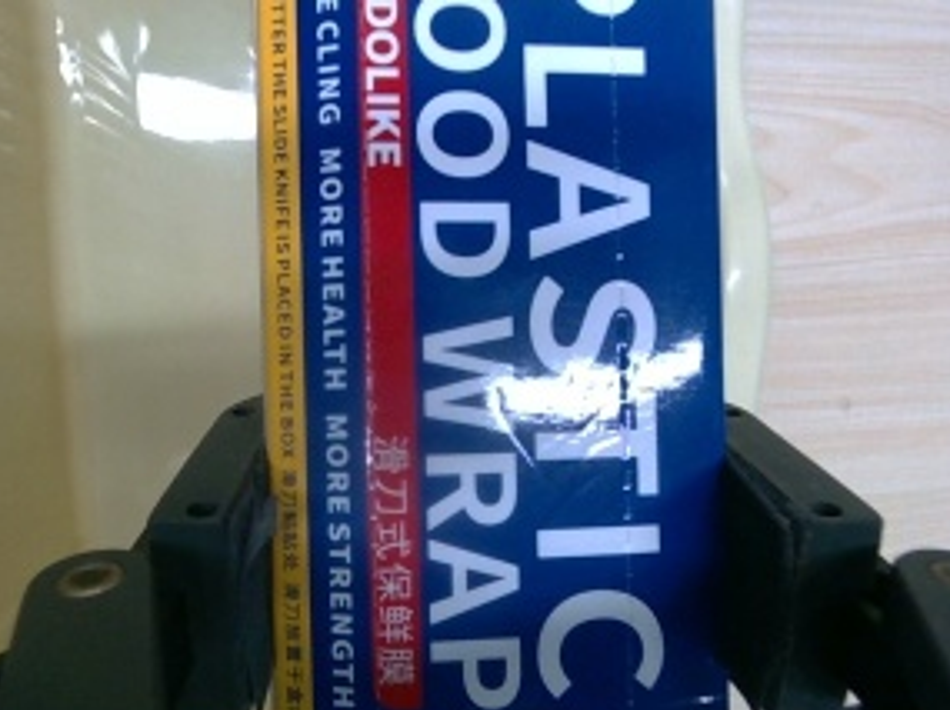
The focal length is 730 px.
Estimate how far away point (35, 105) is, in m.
0.219
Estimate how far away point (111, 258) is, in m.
0.238
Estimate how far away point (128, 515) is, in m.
0.257
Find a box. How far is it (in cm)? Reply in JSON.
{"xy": [491, 225], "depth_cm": 8.3}
